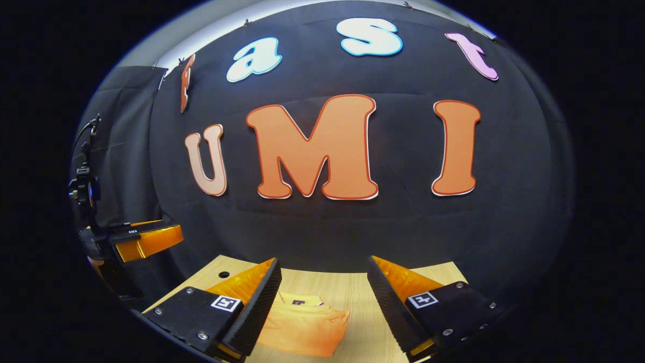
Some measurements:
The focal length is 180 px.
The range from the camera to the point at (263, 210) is 541 mm.
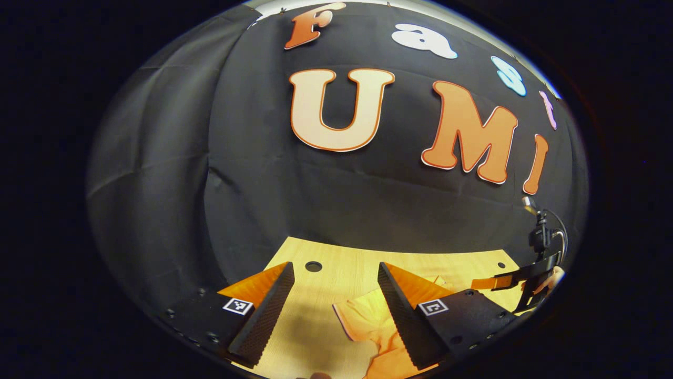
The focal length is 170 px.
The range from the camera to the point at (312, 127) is 505 mm.
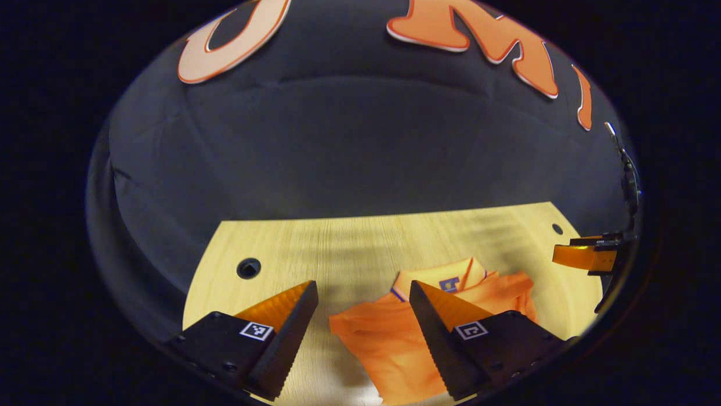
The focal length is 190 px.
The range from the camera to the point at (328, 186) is 348 mm.
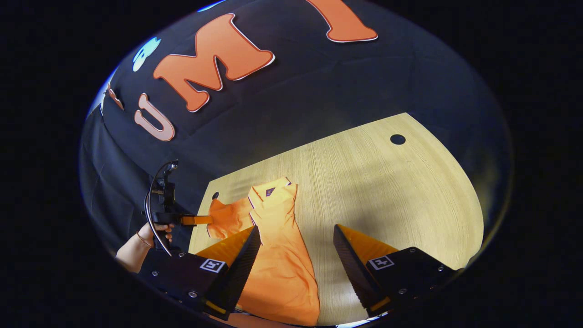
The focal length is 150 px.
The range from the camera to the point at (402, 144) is 388 mm.
